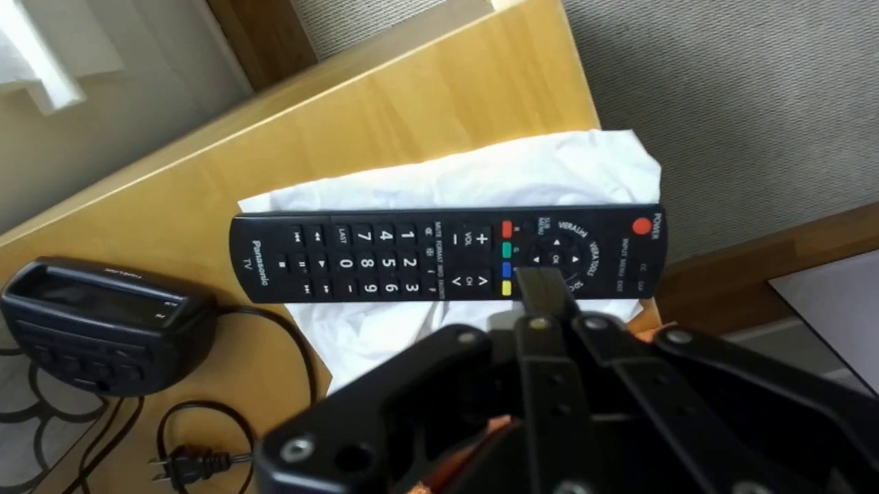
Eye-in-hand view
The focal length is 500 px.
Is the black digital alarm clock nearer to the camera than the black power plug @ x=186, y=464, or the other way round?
black digital alarm clock
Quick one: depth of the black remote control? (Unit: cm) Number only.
23.6
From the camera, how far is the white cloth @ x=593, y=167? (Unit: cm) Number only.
24.1
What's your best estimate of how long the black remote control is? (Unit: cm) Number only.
21.3
